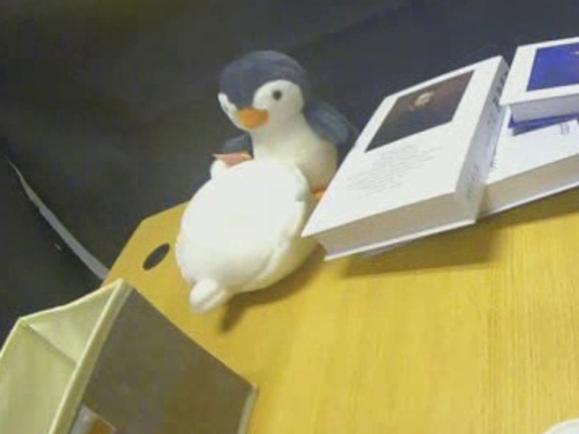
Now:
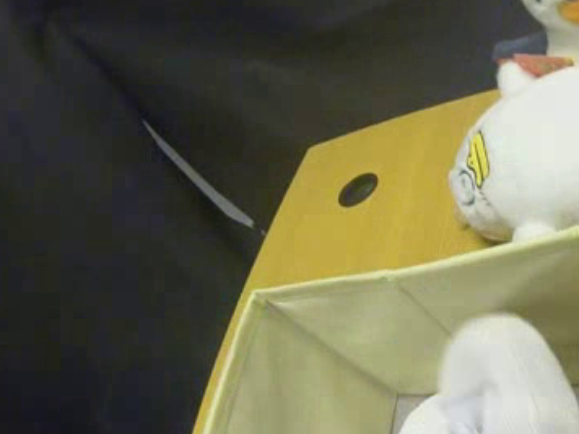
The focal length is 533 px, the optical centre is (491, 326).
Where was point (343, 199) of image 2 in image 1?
[146, 263]
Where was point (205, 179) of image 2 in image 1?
[74, 238]
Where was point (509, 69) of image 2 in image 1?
[219, 163]
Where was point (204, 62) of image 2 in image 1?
[68, 143]
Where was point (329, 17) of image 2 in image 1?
[149, 111]
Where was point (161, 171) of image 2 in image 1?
[39, 231]
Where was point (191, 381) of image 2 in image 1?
hidden
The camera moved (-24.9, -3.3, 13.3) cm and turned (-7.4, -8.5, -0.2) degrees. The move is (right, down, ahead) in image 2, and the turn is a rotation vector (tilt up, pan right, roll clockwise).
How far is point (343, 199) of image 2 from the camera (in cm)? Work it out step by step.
Match in image 1: (146, 263)
Lens distortion: too large to triangulate
Estimated depth: about 61.9 cm
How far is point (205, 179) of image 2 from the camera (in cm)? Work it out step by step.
Match in image 1: (74, 238)
Lens distortion: too large to triangulate
Estimated depth: about 87.5 cm
